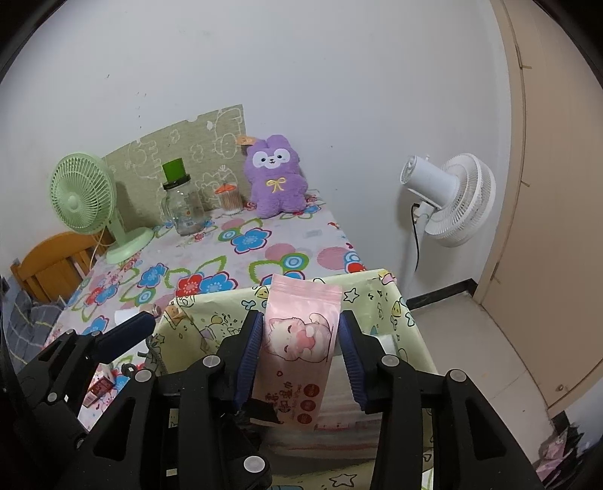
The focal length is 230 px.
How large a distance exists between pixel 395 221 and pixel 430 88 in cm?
49.8

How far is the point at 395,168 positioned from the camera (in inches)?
26.13

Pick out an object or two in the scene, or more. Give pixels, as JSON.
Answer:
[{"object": "wooden chair", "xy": [53, 264]}]

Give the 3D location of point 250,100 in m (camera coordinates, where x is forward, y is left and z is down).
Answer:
(0.501, 0.130, -0.418)

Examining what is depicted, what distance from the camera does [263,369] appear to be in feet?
0.370

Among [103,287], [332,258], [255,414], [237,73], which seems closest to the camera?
[255,414]

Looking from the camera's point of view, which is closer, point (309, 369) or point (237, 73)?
point (309, 369)

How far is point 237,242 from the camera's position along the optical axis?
461 mm

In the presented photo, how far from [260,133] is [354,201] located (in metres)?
0.355

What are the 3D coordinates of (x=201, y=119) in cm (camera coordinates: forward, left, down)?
(50.6, 26.6, -37.7)

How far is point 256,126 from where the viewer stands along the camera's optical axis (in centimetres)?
54.6

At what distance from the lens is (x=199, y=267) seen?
40.8cm

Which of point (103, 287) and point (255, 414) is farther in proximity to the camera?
point (103, 287)

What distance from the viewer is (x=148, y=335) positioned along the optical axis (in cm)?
13.7

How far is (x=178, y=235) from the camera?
54.6 centimetres

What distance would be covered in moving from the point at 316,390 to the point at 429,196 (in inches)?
23.89

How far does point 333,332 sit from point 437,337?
1.128 m

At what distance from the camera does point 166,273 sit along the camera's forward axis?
0.407 metres
